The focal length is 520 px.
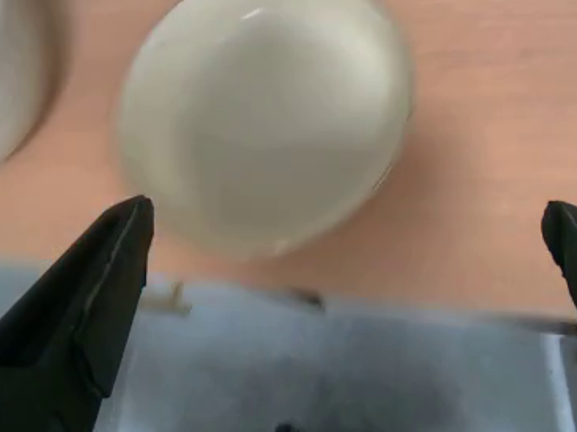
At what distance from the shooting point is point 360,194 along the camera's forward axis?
0.812 ft

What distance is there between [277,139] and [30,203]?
148 mm

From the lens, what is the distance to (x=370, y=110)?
0.263 metres

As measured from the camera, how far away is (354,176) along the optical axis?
0.253 meters

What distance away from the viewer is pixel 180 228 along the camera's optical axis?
26.8 cm

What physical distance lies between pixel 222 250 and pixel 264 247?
23 millimetres

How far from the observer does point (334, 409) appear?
38.71 inches

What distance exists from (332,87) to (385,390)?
2.677 feet

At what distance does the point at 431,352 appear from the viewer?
3.144ft

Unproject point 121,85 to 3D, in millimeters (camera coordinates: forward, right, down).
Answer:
(311, -98, -77)

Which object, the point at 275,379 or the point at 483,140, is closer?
the point at 483,140

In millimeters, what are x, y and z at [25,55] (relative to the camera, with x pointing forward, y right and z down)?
(270, -133, -82)

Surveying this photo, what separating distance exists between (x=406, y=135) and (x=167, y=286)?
0.142m

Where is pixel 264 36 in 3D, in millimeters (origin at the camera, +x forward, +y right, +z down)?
(293, -13, -101)

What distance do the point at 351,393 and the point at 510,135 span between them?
0.832 metres

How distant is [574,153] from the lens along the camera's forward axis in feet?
0.759

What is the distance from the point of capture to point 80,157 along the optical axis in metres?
0.302

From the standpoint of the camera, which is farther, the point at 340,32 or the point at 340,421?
the point at 340,421

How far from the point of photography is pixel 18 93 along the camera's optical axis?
0.887 feet

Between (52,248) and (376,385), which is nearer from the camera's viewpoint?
(52,248)
